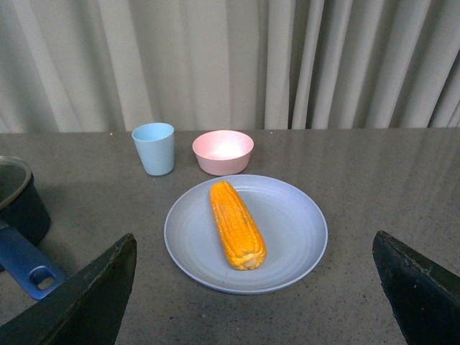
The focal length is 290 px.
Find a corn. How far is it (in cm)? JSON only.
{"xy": [241, 240], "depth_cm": 35.0}
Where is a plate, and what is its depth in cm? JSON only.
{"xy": [290, 219], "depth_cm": 43.7}
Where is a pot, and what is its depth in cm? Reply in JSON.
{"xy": [24, 217], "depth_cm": 38.5}
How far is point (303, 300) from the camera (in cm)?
33.3
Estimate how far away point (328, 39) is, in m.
0.614
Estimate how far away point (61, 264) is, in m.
0.381
